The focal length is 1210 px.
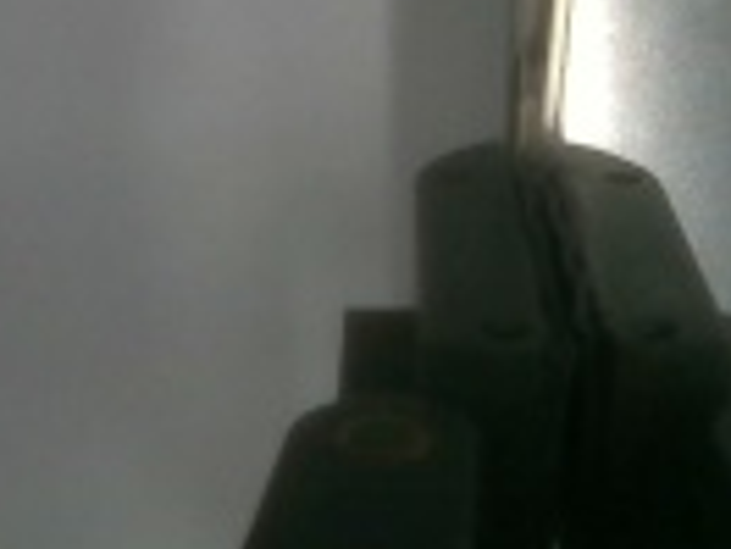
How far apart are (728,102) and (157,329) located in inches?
2.49

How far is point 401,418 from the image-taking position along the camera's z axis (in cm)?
7.5

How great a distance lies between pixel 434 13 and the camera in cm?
12.0

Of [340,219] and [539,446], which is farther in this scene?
[340,219]

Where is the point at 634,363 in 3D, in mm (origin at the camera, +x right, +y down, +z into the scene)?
(17, 6, 79)

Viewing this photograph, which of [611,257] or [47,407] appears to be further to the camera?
[47,407]

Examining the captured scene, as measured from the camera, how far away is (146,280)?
0.129 metres

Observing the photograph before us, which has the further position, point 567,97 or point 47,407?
point 47,407

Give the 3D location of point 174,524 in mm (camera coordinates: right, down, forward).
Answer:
(-21, 27, 136)

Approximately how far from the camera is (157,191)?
12.7cm

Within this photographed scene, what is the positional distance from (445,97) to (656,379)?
0.158 ft

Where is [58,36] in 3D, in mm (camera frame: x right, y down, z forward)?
(-32, -25, 123)

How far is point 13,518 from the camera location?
13.5 cm

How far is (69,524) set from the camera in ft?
0.443

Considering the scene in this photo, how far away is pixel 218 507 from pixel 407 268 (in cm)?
3.4

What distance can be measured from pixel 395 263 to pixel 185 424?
29mm

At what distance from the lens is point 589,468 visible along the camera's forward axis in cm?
8.2

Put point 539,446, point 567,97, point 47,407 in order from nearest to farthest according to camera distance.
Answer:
point 539,446 → point 567,97 → point 47,407

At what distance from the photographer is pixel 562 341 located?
0.083 meters

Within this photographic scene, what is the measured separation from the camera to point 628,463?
0.080m

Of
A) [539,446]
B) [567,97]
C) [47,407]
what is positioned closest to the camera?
[539,446]

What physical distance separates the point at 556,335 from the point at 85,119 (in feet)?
0.208
